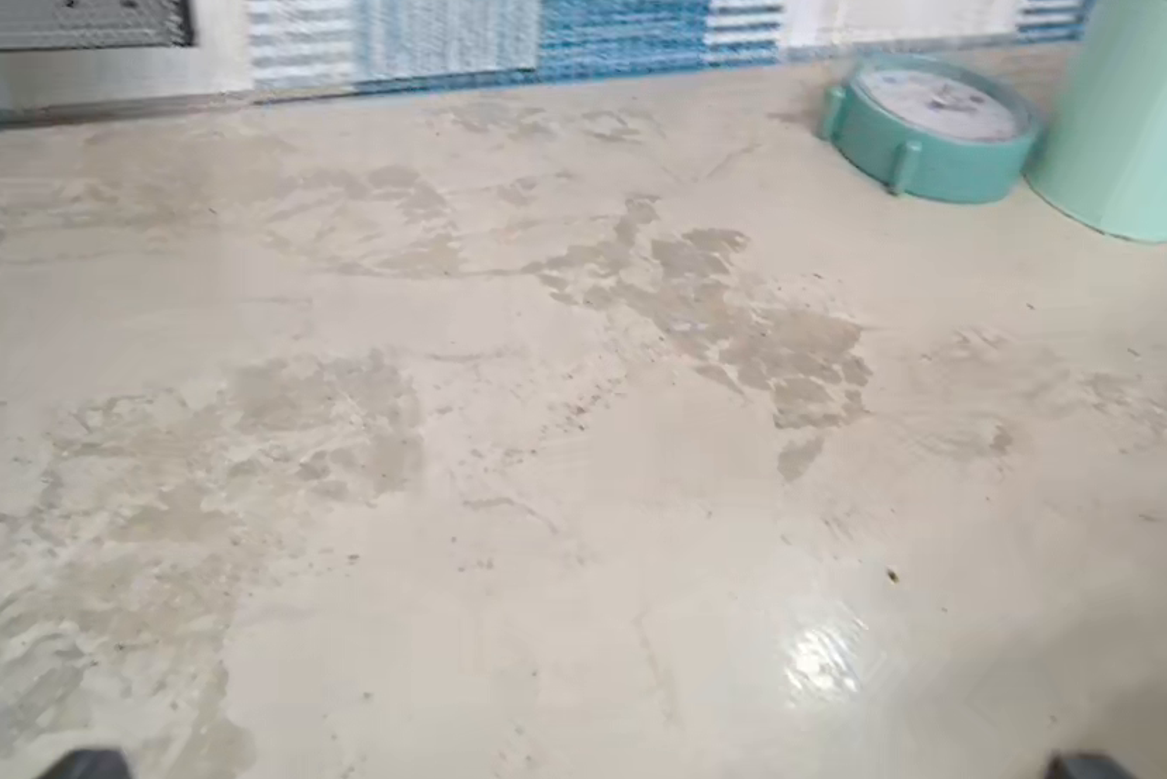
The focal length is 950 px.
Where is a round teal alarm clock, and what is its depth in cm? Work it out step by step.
Position in the image: (924, 124)
Edges: (834, 87), (1021, 172)
Apparent size = √((1021 - 834)² + (172 - 87)²) = 205 px
Physical size ≈ 12.2 cm
Depth = focal length × physical size / apparent size = 950 × 12.2 / 205 = 56.5 cm
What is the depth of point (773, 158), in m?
0.598
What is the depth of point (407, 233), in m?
0.492
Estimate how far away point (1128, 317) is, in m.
0.510
